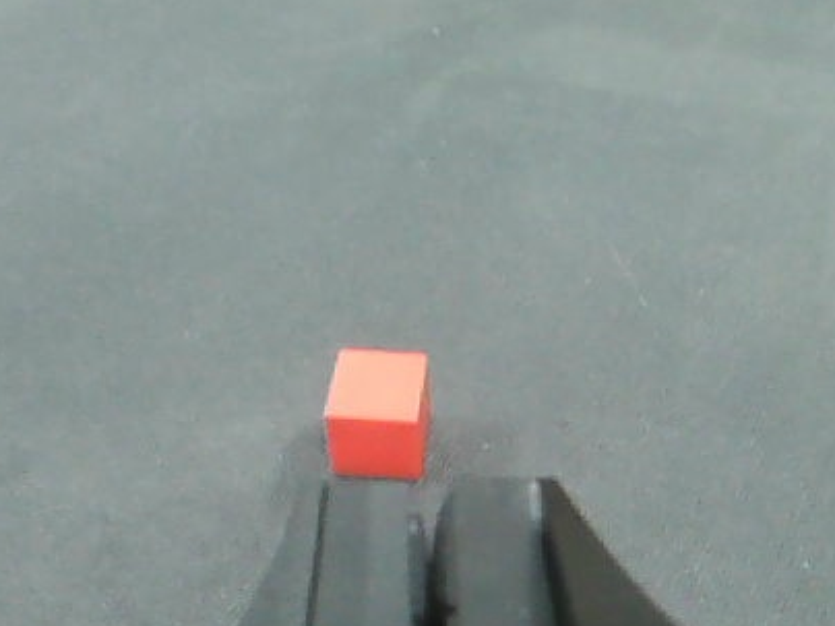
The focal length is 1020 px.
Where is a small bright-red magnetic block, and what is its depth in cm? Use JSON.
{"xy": [375, 414], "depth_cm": 37.7}
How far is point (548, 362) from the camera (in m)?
0.441
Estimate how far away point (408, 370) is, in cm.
39.3
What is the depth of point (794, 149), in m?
0.553
